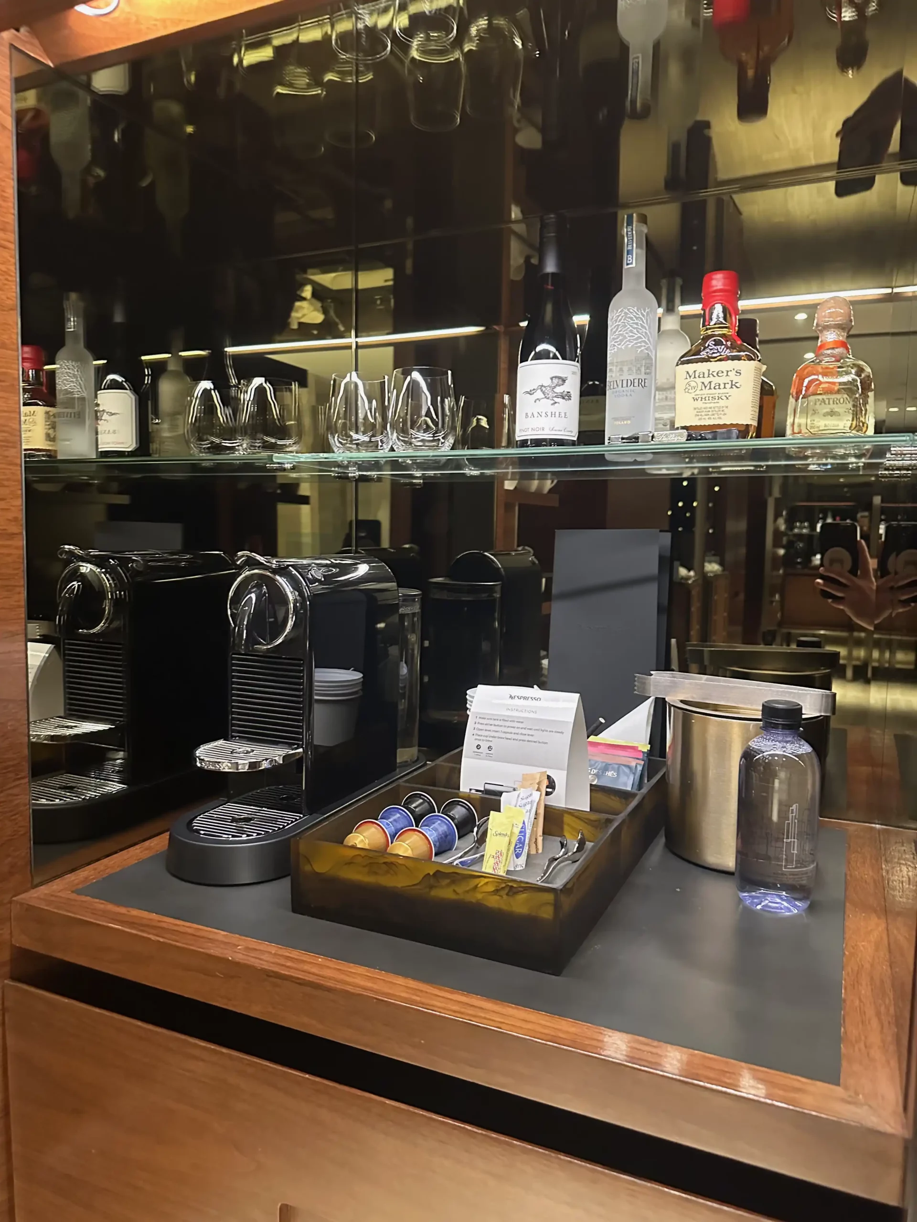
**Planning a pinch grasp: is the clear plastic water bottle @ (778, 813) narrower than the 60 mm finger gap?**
no

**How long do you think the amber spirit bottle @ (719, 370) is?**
170 mm

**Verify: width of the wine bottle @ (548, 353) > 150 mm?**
no

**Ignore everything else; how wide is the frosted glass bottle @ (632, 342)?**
51 mm

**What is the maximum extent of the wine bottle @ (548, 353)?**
250 mm

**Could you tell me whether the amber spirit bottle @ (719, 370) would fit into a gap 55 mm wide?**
no

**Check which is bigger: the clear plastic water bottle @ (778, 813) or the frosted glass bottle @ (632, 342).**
the frosted glass bottle

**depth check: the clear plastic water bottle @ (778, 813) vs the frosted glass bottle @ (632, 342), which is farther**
the frosted glass bottle

